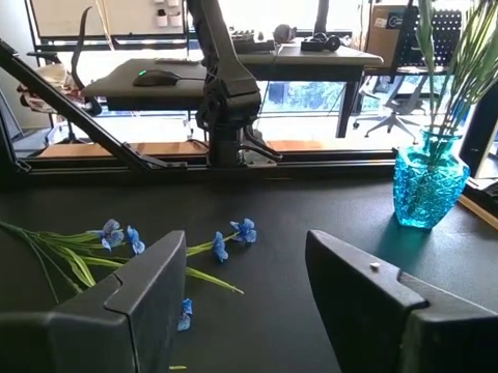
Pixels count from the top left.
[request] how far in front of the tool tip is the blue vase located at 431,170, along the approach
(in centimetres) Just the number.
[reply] 28.9
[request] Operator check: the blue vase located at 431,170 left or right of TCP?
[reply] right
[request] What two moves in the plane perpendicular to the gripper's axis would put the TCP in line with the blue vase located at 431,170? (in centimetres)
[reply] 24.5 right, 6.8 down
